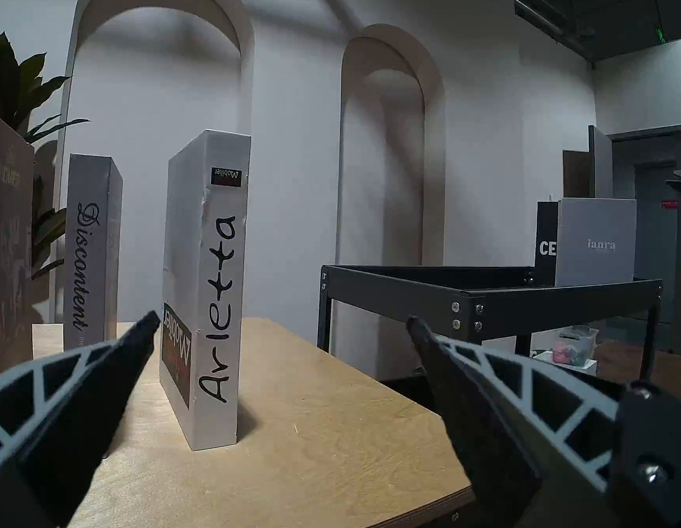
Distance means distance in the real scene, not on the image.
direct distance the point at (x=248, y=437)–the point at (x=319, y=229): 1.61 metres
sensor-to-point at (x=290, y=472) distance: 0.30 metres
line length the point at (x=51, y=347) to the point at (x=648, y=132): 4.86 metres
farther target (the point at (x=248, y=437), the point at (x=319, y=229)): the point at (x=319, y=229)
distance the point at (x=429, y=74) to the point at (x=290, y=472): 2.57 metres
